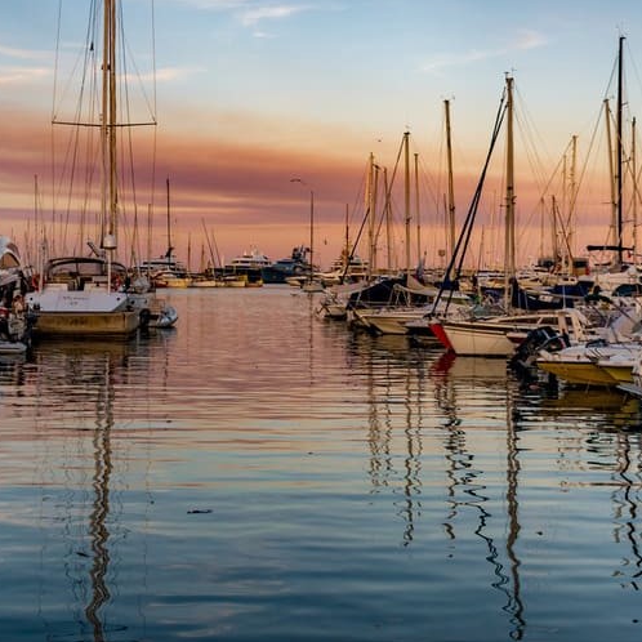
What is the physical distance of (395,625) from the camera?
10744 millimetres

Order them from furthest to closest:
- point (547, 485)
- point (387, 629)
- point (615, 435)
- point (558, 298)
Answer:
point (558, 298) → point (615, 435) → point (547, 485) → point (387, 629)

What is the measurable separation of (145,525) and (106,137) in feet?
117

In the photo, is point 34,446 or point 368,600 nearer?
point 368,600

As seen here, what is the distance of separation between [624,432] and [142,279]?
36.5 metres

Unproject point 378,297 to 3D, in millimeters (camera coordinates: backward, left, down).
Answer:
(-69833, -3161, -1351)

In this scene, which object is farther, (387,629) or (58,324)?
(58,324)

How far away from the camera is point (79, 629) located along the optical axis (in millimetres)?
10383

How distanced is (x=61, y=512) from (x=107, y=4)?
36.2 metres

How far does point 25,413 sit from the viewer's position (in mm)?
26640

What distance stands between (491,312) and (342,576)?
1482 inches

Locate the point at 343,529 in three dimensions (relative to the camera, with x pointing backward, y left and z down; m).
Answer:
(-14.72, -0.25, 2.34)

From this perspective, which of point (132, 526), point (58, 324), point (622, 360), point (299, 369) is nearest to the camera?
point (132, 526)

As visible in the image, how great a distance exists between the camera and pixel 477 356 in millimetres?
44508

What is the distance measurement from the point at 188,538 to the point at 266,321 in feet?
206

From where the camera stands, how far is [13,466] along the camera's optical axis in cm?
1922

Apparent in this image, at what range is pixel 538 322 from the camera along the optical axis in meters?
42.7

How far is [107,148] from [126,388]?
61.9 feet

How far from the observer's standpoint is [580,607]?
11452 mm

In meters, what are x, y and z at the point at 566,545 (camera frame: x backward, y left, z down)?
(-14.19, -2.66, 2.40)

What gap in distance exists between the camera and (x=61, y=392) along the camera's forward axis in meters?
30.9

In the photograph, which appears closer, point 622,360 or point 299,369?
point 622,360

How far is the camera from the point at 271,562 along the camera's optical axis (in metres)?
13.0
